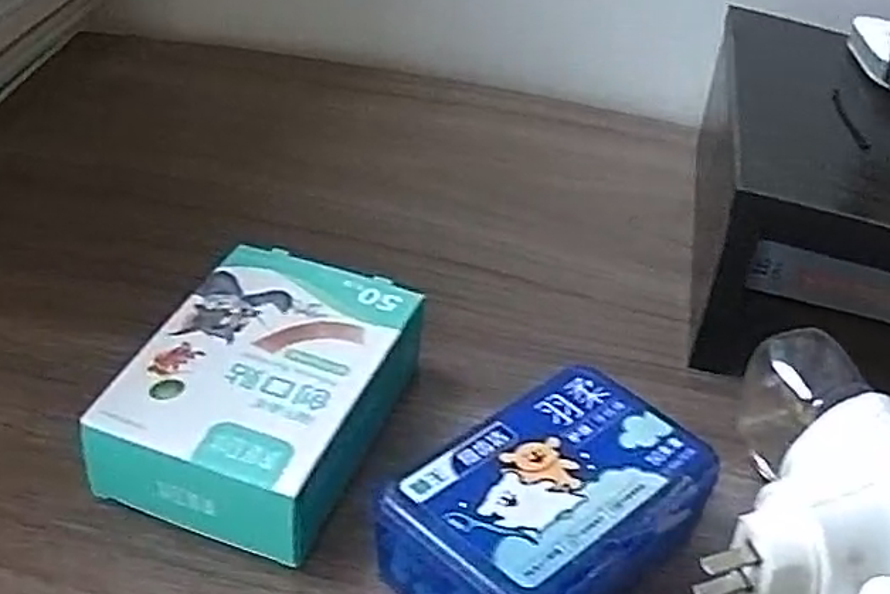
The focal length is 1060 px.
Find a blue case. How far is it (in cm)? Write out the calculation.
Location: (547, 508)
Edge pixels: (472, 430), (617, 593)
Apparent size = √((617 − 472)² + (593 − 430)²) = 218 px
Physical size ≈ 6.0 cm
Distance from the camera = focal length × physical size / apparent size = 1060 × 6.0 / 218 = 29.2 cm
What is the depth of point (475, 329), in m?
0.383
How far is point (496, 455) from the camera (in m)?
0.291
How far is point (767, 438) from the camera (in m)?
0.329
